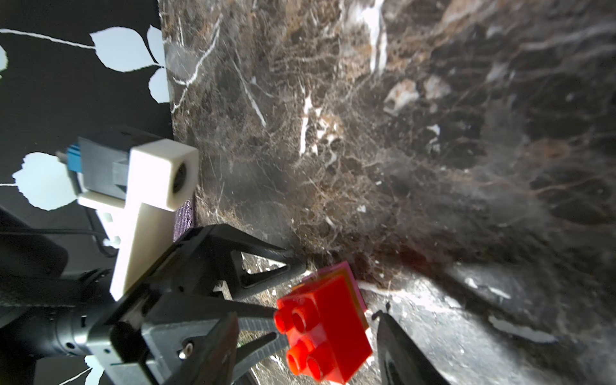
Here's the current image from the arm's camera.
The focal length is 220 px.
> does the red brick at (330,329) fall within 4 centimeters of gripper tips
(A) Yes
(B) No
A
